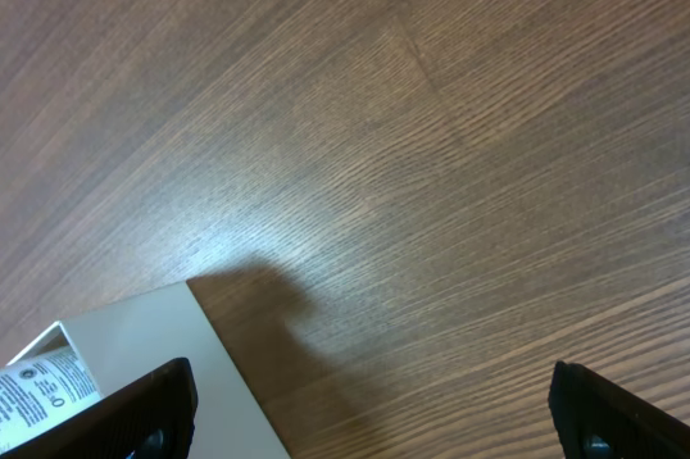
[request] How far are the fingers' ends from the white Pantene tube?
A: 25.8cm B: 17.1cm C: 39.1cm
[reply] A
